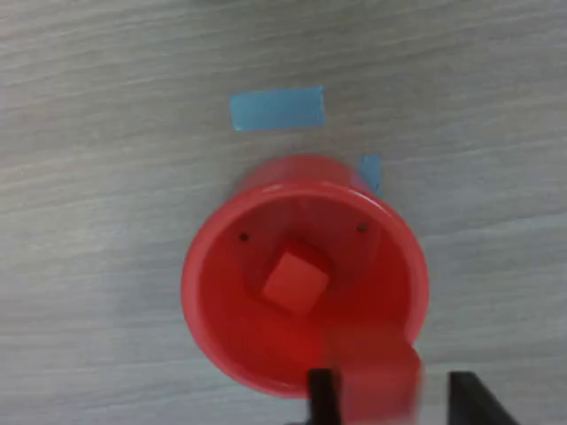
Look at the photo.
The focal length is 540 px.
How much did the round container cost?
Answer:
Can't tell from the photo
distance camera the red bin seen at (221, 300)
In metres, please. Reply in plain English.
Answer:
The camera is 0.238 m from the red bin seen at (221, 300).
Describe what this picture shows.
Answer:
A gripper holds a red block near a round red container that has another red block inside, on a greyish wood-grain surface with blue strips on it.
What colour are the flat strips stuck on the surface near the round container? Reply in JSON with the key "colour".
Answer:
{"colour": "blue"}
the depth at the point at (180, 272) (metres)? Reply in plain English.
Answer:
The camera is 0.286 m from the point at (180, 272).
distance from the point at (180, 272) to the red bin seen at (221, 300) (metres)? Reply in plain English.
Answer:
roughly 0.056 m
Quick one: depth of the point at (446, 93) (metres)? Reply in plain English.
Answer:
0.251 m.
